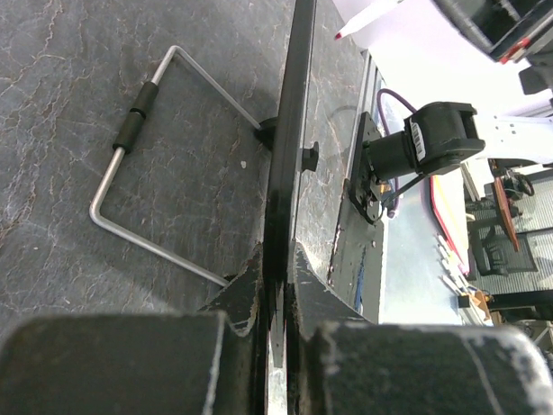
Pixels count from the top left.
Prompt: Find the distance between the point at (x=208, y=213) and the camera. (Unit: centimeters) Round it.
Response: 26 centimeters

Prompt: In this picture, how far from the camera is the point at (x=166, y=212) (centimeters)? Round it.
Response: 23 centimeters

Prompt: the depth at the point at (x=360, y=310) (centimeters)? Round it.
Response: 40 centimeters

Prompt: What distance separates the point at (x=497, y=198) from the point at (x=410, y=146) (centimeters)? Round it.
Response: 337 centimeters

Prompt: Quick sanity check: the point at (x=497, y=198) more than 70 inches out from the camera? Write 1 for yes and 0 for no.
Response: 1

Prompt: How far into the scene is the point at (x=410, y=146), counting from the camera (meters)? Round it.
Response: 0.47 meters

